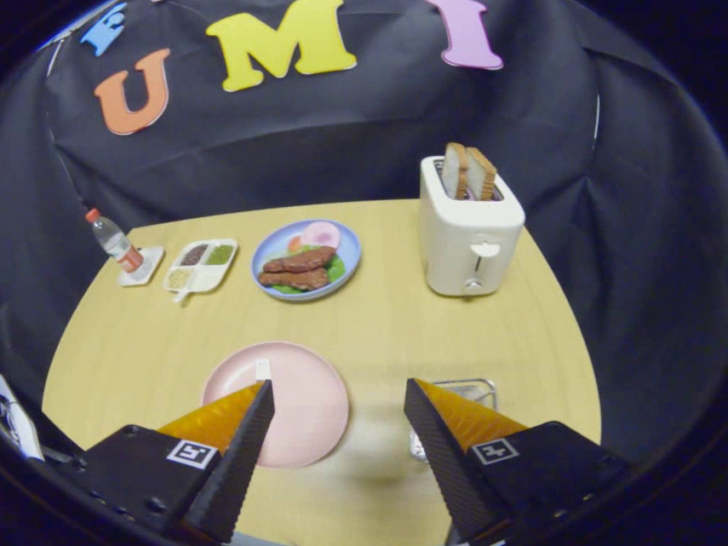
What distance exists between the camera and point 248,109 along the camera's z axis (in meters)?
0.54

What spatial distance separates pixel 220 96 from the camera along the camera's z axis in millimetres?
492

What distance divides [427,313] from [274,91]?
67.3 cm

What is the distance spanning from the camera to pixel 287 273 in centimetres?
45.6

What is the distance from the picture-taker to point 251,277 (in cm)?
49.3

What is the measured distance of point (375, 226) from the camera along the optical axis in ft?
1.89

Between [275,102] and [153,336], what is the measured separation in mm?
673

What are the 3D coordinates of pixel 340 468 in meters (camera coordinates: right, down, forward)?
(-0.023, 0.267, 0.244)

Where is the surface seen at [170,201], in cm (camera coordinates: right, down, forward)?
(-63.0, -26.9, 70.7)

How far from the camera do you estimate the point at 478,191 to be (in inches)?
14.54

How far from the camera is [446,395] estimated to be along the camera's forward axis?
0.12 m

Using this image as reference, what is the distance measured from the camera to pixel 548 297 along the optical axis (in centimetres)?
40.4

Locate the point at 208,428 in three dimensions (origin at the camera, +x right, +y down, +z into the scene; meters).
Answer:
(-0.060, 0.072, 0.078)

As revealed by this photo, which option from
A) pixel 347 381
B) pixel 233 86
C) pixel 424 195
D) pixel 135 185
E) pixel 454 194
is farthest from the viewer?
pixel 135 185

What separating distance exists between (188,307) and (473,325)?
19.85 inches

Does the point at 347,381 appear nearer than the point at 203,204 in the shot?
Yes

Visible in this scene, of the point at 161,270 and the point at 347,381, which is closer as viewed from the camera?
the point at 347,381

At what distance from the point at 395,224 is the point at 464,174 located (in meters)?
0.24

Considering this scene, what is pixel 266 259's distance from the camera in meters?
0.50

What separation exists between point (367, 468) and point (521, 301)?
37.0cm

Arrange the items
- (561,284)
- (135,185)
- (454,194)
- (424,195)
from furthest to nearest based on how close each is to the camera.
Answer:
1. (561,284)
2. (135,185)
3. (424,195)
4. (454,194)

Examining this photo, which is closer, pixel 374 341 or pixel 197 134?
pixel 374 341

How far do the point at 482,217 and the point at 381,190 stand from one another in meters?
0.48
